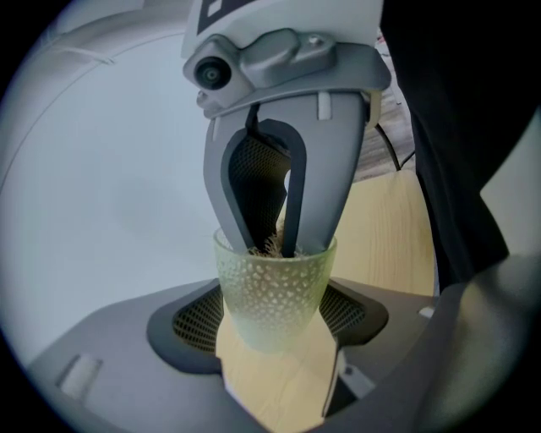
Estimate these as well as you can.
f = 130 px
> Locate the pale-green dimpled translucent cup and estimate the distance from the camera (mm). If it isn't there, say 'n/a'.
(272, 288), 42 millimeters
